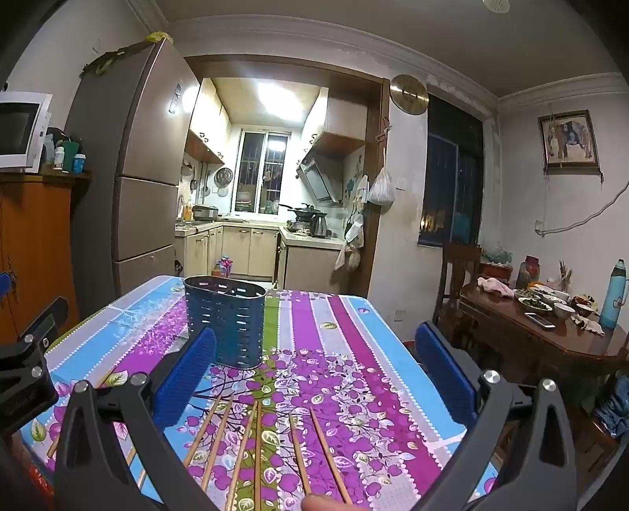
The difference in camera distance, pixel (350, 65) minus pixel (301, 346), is 2.8 ft.
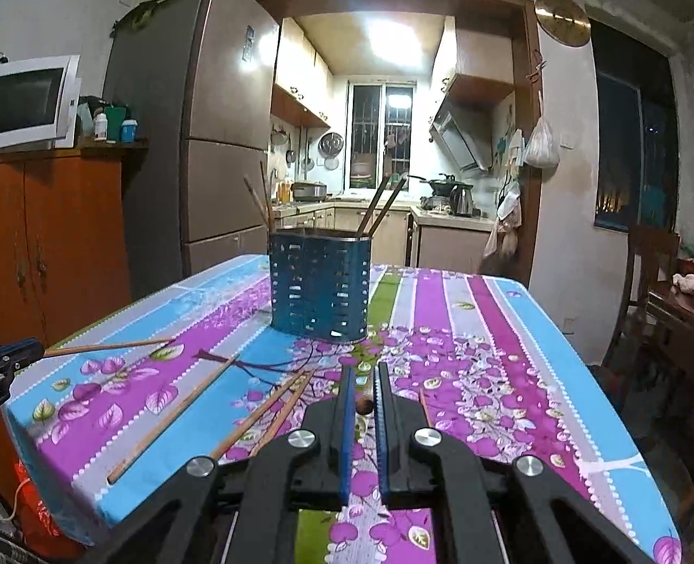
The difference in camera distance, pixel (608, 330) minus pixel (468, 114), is -2.1 ft.
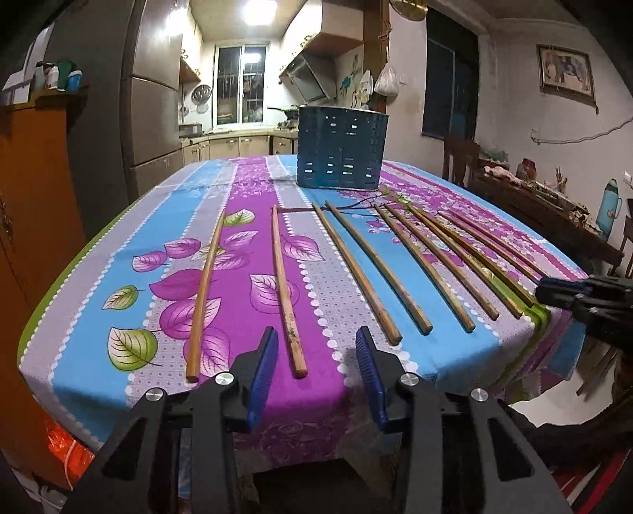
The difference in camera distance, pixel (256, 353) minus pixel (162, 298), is -0.2 ft.
